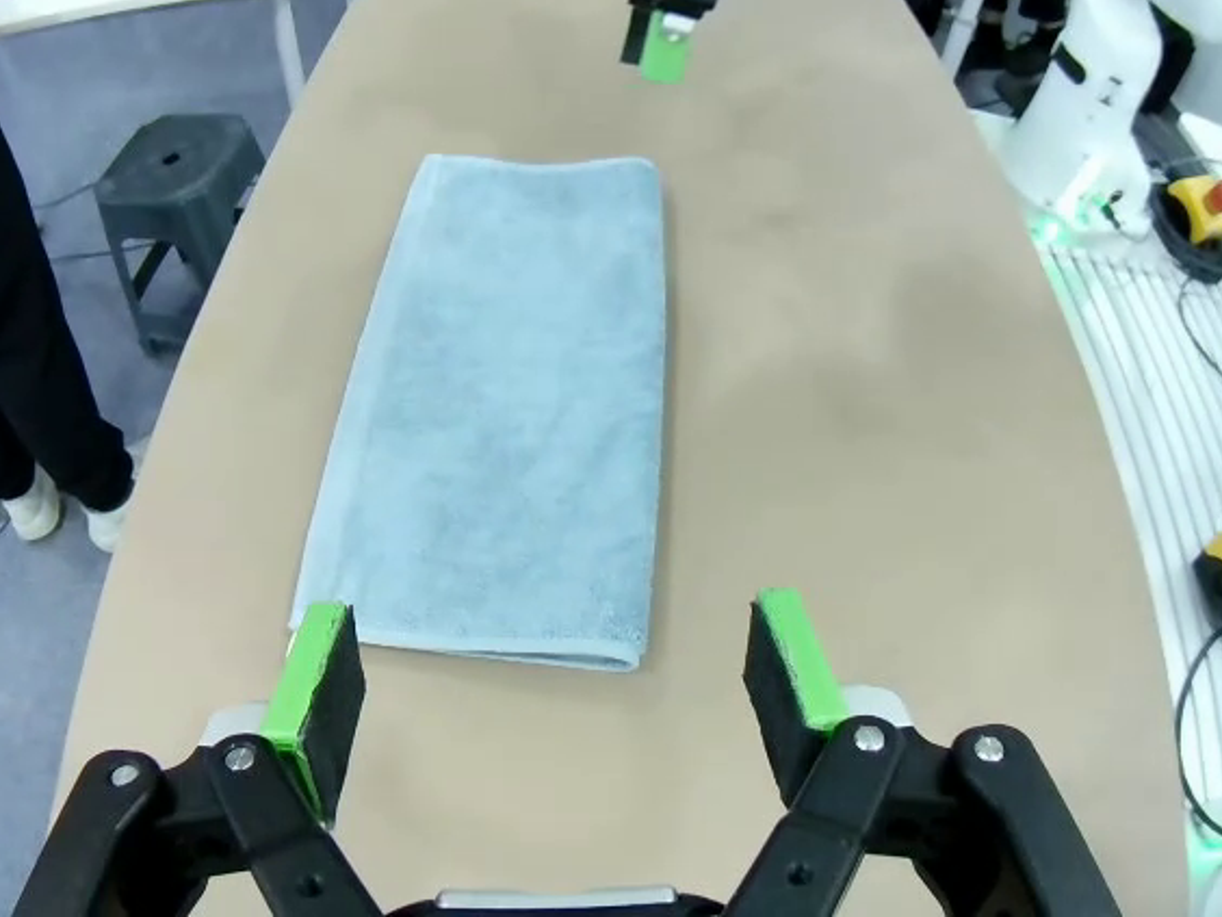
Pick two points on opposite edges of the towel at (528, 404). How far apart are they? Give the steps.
Actual size ≈ 17.6 cm
Endpoints: (347, 385), (659, 419)
Size in pixels = √((659 − 347)² + (419 − 385)²) = 314 px
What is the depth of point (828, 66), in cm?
65.6
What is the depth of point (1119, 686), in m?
0.340
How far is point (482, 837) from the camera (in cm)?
30.8
